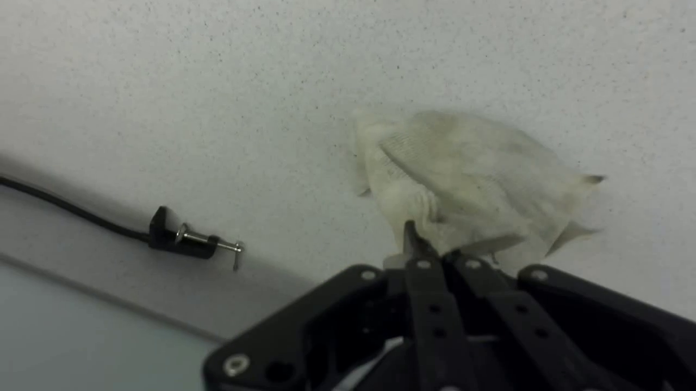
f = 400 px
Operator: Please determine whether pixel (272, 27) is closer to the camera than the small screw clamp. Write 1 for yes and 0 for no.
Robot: 1
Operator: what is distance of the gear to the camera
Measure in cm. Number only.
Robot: not in frame
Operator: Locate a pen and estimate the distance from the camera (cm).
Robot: not in frame
